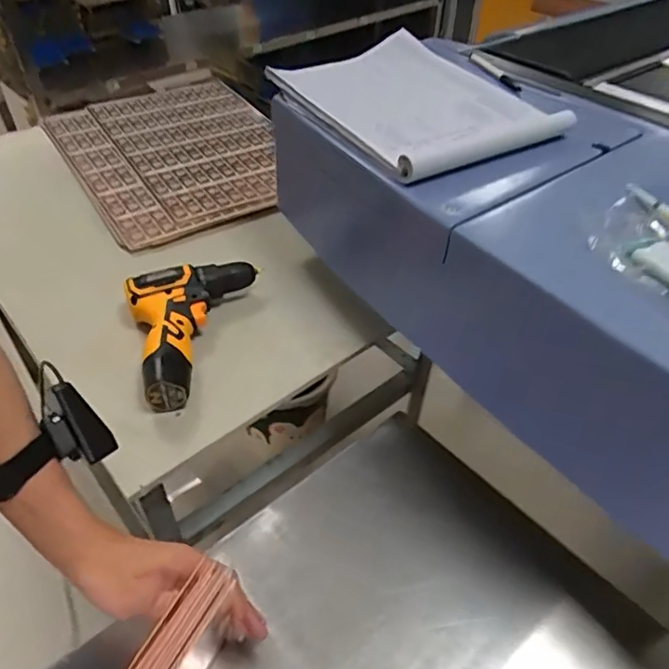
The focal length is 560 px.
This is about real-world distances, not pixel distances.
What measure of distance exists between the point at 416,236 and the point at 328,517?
1.026ft

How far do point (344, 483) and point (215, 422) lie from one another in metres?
0.162

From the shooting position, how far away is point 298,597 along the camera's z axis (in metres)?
0.535

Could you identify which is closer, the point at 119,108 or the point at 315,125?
the point at 315,125

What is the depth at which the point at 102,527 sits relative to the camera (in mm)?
441

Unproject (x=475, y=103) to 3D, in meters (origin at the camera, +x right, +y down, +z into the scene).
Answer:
(0.160, -0.262, 0.631)

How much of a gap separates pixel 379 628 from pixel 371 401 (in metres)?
0.407

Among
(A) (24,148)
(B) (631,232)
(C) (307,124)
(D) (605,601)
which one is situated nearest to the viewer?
(B) (631,232)

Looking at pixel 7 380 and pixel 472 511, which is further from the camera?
pixel 472 511

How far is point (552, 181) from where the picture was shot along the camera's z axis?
52.3cm

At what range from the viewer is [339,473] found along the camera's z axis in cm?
63.9

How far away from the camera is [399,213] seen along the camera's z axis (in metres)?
0.509

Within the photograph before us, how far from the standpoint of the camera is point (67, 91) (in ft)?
6.072

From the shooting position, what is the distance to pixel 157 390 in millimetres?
566

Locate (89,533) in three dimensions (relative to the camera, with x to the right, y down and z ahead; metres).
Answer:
(-0.188, 0.153, 0.428)

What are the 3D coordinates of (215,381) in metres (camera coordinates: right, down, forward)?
(-0.137, 0.054, 0.640)

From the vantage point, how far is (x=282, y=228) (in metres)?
0.834

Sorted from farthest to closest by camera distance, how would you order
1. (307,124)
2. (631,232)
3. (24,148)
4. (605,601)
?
(24,148) > (307,124) > (605,601) > (631,232)

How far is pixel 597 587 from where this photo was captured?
539mm

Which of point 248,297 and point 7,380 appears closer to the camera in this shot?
point 7,380

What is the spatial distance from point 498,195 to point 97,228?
0.580 metres

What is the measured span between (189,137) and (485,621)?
913 mm

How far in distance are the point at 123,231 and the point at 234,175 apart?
0.218 m
